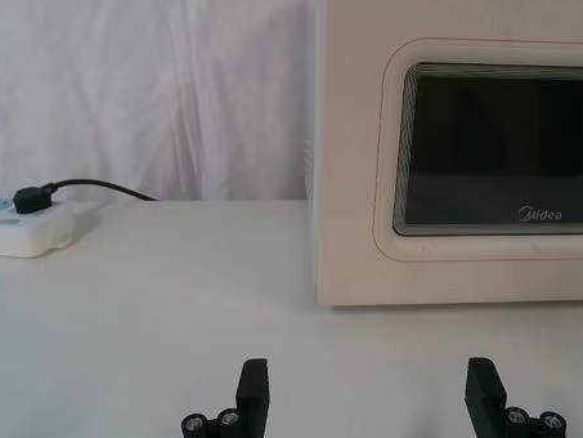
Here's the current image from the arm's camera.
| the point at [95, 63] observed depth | 635 millimetres |
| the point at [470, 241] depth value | 377 millimetres |
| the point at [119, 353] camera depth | 366 millimetres |
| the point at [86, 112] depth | 658 millimetres |
